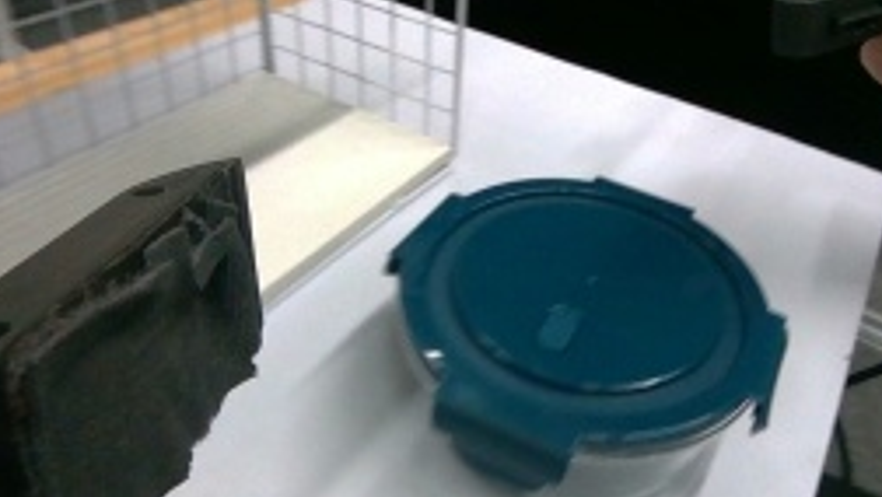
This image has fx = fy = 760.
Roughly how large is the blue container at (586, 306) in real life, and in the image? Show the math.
Physical size ~ 13.7 cm
Edges: (551, 181), (646, 492)
Size in the image = sqrt((646 - 551)**2 + (492 - 181)**2) = 325 px
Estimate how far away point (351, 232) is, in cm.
39.5
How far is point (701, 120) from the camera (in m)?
0.56
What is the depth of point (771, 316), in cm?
29.6
